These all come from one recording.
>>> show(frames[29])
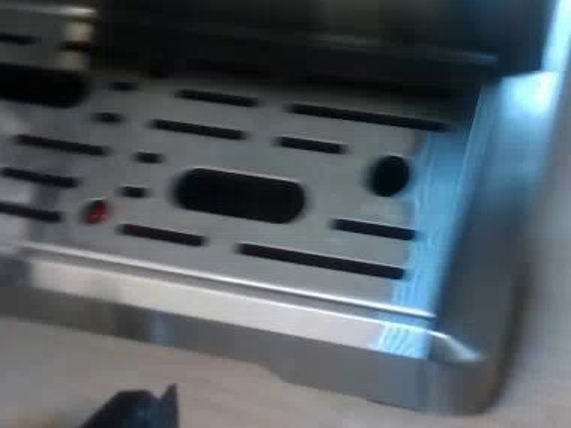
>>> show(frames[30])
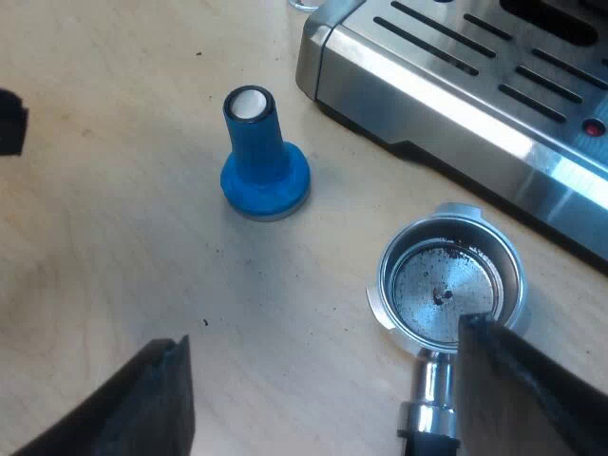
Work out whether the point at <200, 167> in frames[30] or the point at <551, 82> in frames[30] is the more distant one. point at <200, 167> in frames[30]
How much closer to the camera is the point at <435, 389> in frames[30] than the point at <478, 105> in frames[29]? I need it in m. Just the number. 0.110
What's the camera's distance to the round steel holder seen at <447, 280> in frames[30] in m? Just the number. 0.255
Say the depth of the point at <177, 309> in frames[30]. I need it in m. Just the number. 0.306
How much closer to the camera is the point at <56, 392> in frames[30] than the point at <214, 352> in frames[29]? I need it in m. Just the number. 0.074
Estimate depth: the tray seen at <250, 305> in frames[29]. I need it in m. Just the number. 0.339
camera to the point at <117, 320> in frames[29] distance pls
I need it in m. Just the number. 0.369
